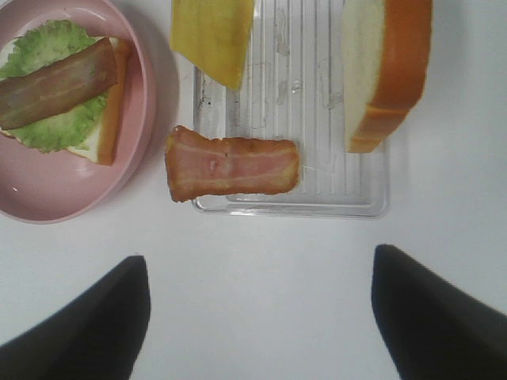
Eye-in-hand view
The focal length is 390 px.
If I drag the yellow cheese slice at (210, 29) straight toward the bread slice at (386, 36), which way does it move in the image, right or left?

right

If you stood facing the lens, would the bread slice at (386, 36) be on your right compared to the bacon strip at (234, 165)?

no

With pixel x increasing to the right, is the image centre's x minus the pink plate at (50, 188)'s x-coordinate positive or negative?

positive

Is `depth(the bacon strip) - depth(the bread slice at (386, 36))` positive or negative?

positive

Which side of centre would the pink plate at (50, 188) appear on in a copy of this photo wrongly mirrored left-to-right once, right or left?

right

